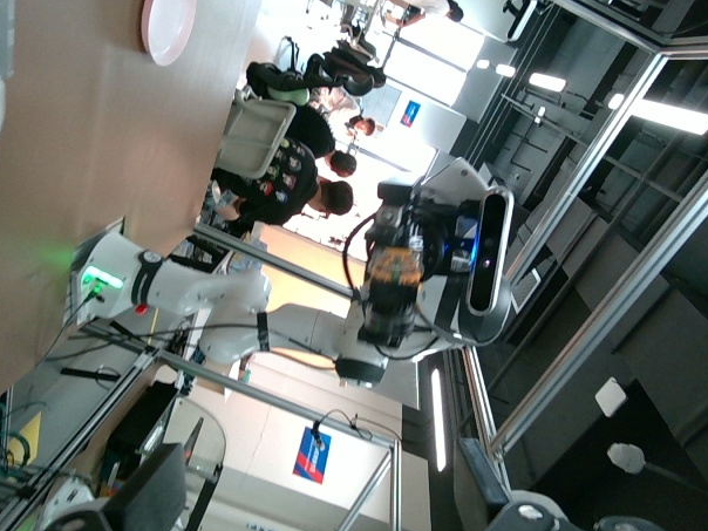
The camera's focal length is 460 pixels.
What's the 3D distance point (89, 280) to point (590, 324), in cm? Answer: 118 centimeters
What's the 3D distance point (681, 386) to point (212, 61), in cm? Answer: 295 centimeters
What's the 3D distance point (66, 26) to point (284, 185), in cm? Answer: 173 centimeters
